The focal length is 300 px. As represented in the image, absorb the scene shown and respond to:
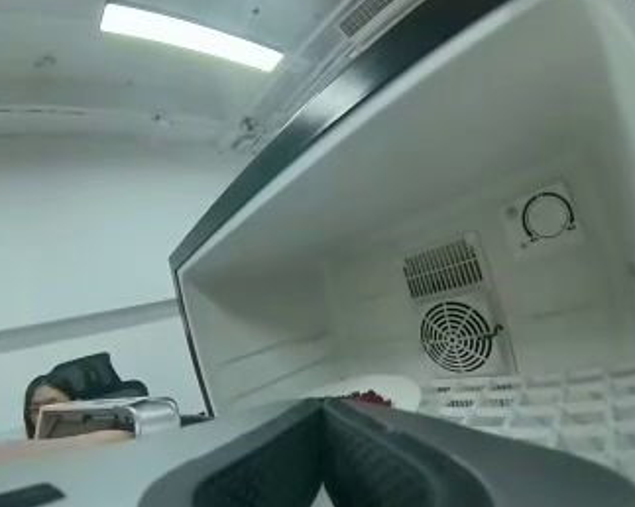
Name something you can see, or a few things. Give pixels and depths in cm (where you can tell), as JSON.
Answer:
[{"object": "red food", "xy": [368, 397]}, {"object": "fan grille", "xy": [461, 335], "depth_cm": 27.3}]

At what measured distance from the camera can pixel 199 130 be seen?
2.78m

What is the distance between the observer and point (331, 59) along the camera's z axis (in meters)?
2.33

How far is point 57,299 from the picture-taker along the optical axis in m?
1.73

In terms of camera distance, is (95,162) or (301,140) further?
(95,162)

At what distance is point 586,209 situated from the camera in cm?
18.8

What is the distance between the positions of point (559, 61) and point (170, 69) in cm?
285.1

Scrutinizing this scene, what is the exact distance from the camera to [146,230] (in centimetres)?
231.7

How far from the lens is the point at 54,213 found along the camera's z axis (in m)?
1.85

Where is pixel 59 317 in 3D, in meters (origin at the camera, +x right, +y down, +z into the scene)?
(-1.830, 0.450, 1.701)

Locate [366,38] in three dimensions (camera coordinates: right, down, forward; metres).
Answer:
(0.358, -1.604, 1.904)

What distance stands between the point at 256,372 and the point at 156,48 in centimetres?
261.0

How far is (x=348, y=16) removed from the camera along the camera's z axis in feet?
5.77

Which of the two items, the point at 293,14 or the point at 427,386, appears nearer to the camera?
the point at 427,386

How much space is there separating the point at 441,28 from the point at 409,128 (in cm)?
4.5

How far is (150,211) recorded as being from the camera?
94.00 inches

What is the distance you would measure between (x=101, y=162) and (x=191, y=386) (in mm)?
2059

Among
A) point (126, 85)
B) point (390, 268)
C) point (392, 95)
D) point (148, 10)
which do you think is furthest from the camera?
point (126, 85)
